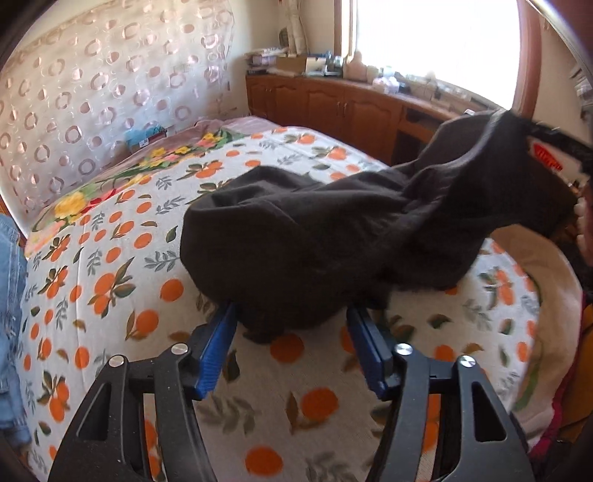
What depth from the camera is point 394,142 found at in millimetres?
1068

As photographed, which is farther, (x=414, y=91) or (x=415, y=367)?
(x=414, y=91)

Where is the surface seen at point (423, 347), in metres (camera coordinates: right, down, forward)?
(0.087, 0.062, 0.123)

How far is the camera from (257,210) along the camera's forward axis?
105 millimetres

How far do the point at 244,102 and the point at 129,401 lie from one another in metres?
2.207

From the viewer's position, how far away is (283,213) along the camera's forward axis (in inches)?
4.13

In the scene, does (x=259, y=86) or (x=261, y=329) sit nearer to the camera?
(x=261, y=329)

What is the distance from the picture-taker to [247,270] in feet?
0.368

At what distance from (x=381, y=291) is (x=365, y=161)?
8.16 inches

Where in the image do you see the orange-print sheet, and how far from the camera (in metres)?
(111, 296), 0.145 metres

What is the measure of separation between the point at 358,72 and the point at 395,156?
69.0 cm

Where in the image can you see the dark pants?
(333, 230)

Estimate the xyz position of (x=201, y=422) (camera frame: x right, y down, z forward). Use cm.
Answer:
(-5.0, 9.5, 9.6)

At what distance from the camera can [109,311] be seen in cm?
13.7

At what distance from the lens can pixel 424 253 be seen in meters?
0.137

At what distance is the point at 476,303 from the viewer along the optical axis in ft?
0.461

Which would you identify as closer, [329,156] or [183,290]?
[183,290]

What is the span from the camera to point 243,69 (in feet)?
4.945

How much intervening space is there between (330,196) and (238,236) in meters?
0.050
